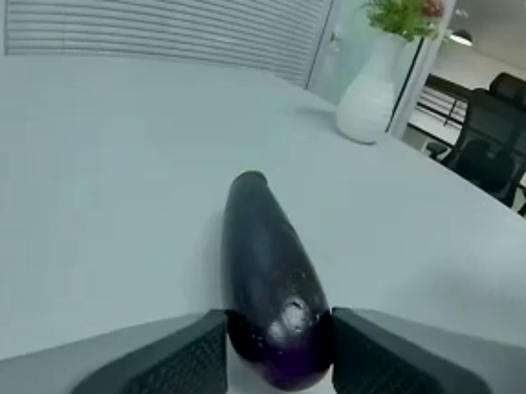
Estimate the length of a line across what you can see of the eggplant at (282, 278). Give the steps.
Real span ≈ 3.8 cm
Opposite edges: (222, 291), (316, 271)
Apparent span = √((316 - 222)² + (291 - 271)²) = 96 px
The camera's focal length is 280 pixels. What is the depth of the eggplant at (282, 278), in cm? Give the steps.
Distance = focal length · real span / apparent span = 280 · 3.8 / 96 = 11.1 cm
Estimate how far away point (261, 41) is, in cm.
95.5
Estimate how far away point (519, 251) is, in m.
0.311
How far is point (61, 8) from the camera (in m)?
0.531
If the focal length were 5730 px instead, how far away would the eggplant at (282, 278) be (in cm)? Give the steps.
Distance = focal length · real span / apparent span = 5730 · 3.8 / 96 = 226.8 cm
